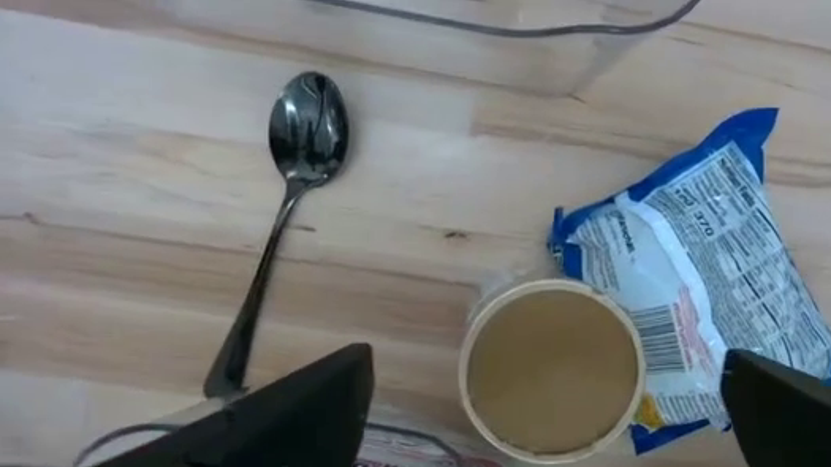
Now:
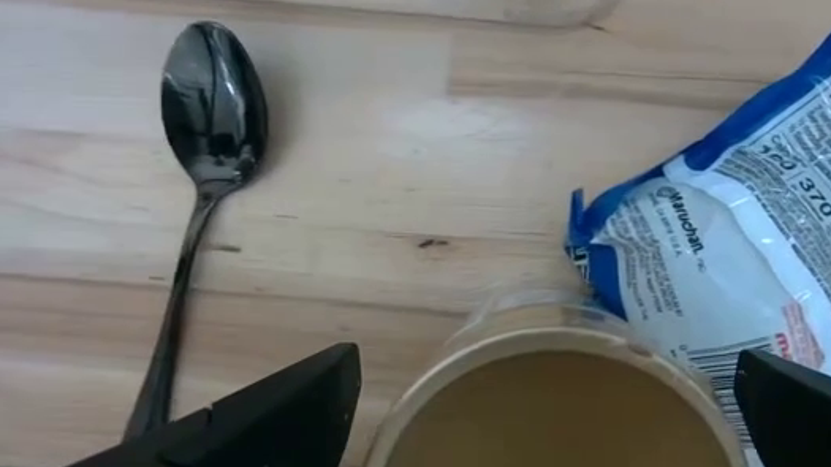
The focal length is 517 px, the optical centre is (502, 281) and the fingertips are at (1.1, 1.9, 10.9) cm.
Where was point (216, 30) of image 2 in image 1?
[325, 81]
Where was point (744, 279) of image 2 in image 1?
[658, 271]
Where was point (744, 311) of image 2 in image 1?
[656, 290]
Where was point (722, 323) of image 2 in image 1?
[643, 296]
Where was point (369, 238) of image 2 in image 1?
[408, 228]
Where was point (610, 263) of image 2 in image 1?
[577, 256]
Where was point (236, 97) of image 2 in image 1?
[332, 129]
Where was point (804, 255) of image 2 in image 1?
[693, 258]
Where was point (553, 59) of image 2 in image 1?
[544, 116]
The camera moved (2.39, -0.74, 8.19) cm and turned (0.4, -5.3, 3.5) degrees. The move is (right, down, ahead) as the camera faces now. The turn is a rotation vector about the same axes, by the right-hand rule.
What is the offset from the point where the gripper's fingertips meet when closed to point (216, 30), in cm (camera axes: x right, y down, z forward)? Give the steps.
Same point in image 1: (325, 81)
Lens distortion: small
Without the rotation = (325, 81) rotated by (-0.4, 5.3, -3.5) degrees = (366, 100)
Parallax in x = 366 - 216 = 150 px
Pixels from centre = 366 - 502 = -136 px
Depth = (focal length * move right - pixels from centre * move ahead) / parallax = (517 * 2.39 - (-136) * 8.19) / 150 = (1235.63 - (-1113.84)) / 150 = 2349.47 / 150 = 15.7 cm
Right of the camera = (x - centre x) * depth / focal length = (216 - 502) * 15.7 / 517 = -8.7 cm
Down from the camera = (y - centre y) * depth / focal length = (30 - 281) * 15.7 / 517 = -7.6 cm
Offset = (right, down, depth) - fingertips = (-8.7, -7.6, 15.7) - (1.1, 1.9, 10.9) = (-9.8, -9.5, 4.8) cm
Is that point where the fingertips would close? no
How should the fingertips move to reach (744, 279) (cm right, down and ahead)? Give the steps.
Same point in image 1: (658, 271)
Lens distortion: small
Without the rotation = (658, 271) rotated by (-0.4, 5.3, -3.5) degrees = (711, 263)
Parallax in x = 711 - 744 = -33 px
Pixels from centre = 711 - 502 = 209 px
Depth = (focal length * move right - pixels from centre * move ahead) / parallax = (517 * 2.39 - 209 * 8.19) / (-33) = (1235.63 - 1711.71) / (-33) = -476.08 / (-33) = 14.4 cm
Right of the camera = (x - centre x) * depth / focal length = (744 - 502) * 14.4 / 517 = 6.7 cm
Down from the camera = (y - centre y) * depth / focal length = (279 - 281) * 14.4 / 517 = -0.1 cm
Offset = (right, down, depth) - fingertips = (6.7, -0.1, 14.4) - (1.1, 1.9, 10.9) = (5.6, -2.0, 3.5) cm
Is that point where the fingertips would close? no
